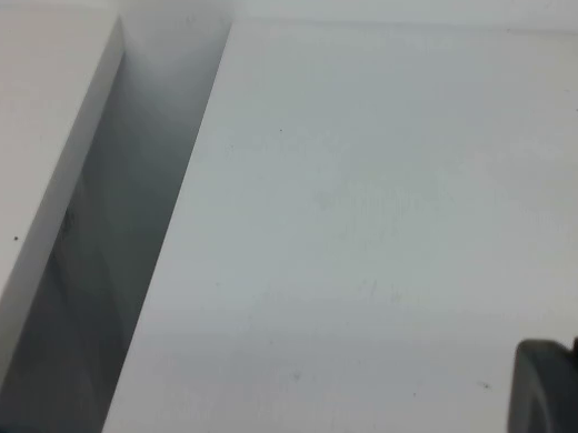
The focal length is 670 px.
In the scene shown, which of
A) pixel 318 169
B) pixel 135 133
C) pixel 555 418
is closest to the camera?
pixel 555 418

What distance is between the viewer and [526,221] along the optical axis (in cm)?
37.4

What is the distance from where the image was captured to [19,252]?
1.135 ft

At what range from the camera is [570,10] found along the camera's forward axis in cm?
53.6

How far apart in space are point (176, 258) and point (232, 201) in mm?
53

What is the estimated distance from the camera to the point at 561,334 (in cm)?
31.4

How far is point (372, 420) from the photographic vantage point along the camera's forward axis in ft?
0.91

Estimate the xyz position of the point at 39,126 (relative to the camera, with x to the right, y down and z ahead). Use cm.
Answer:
(-15.6, -5.7, 42.5)

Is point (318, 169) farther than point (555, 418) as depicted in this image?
Yes

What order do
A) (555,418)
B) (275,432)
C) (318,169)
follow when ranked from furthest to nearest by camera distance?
(318,169) > (275,432) > (555,418)

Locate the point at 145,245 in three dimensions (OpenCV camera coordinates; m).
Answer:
(-0.153, 0.031, 0.719)

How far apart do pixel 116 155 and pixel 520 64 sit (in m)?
0.37

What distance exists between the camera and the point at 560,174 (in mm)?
407

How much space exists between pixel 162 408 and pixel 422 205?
0.607ft

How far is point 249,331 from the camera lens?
30.9 centimetres

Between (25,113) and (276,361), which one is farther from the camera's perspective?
(25,113)

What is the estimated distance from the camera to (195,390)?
0.28 meters

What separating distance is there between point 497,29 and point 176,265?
35.5cm

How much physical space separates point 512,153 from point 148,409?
27.3cm

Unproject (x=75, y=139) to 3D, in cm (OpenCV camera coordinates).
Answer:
(-13.6, -4.9, 43.3)

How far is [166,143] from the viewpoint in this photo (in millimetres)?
627

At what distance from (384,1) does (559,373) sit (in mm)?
480

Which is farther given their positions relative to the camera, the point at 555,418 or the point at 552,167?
the point at 552,167
